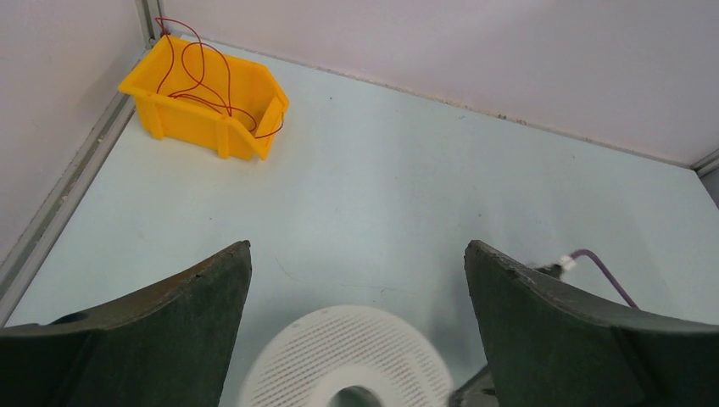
Which of these is nearer to the robot's fingertips: the orange bin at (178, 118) or the white perforated disc?
=> white perforated disc
